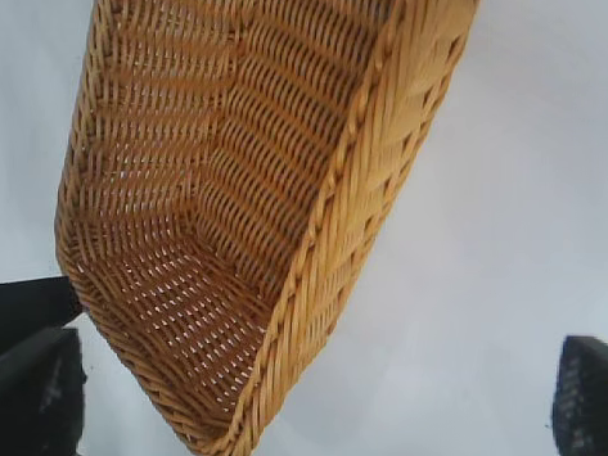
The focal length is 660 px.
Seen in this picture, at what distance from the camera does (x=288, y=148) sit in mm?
362

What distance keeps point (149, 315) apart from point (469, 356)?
0.173 metres

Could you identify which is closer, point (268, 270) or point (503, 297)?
point (503, 297)

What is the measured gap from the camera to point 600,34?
24.9 centimetres

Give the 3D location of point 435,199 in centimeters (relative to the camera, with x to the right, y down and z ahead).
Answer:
(6.2, -1.3, 30.7)

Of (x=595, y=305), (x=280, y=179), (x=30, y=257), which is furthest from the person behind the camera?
(x=30, y=257)

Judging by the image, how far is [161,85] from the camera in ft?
1.201

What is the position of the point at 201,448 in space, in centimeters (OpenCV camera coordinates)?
(-4.6, 9.9, 30.1)

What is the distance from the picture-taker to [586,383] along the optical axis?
0.360 feet

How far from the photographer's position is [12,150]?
0.591 metres

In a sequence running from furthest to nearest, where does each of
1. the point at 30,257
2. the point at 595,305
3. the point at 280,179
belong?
the point at 30,257 > the point at 280,179 > the point at 595,305

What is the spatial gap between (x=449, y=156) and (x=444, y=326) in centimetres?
8.2

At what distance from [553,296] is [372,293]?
0.094m

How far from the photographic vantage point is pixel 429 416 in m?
0.327

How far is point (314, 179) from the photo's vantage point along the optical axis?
0.353 metres

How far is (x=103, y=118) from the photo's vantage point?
1.166ft

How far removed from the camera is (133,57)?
347 millimetres

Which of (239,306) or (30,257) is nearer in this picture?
(239,306)

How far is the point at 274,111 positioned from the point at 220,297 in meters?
0.114

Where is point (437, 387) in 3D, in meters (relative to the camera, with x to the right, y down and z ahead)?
(0.065, 0.077, 0.322)

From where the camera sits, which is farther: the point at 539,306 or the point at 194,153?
the point at 194,153

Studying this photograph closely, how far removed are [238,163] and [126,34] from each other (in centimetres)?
9.5

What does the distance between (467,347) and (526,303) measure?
0.038m
